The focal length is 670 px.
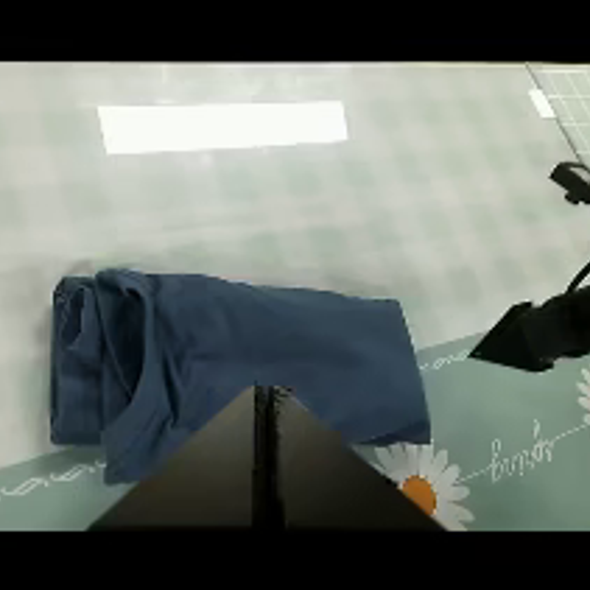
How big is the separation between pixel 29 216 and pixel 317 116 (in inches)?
13.43

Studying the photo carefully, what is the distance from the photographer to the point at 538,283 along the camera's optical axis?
2.619 feet

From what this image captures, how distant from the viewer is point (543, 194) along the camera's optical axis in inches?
34.41

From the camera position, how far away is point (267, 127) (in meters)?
0.711

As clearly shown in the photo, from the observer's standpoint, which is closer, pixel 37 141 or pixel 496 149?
pixel 37 141

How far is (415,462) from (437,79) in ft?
1.664

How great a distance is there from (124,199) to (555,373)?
0.496 m

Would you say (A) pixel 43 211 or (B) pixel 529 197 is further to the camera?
(B) pixel 529 197

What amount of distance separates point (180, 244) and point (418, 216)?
28.5cm

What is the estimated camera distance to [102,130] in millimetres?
623

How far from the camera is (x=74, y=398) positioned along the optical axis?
19.30 inches

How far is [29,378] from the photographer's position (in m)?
0.505

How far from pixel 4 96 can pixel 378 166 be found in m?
0.391

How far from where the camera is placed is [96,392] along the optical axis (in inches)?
19.65

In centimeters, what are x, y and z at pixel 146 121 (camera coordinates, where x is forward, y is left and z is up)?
(64.8, 14.3, 16.8)

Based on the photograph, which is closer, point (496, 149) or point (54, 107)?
point (54, 107)

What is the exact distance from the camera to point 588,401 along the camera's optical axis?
2.475 feet

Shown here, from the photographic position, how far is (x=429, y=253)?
2.427ft

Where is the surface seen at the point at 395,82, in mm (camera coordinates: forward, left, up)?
(836, -124, 262)

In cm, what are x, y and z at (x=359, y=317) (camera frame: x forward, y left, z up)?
(61.0, -5.8, -2.0)

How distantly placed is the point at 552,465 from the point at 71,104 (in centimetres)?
59.2
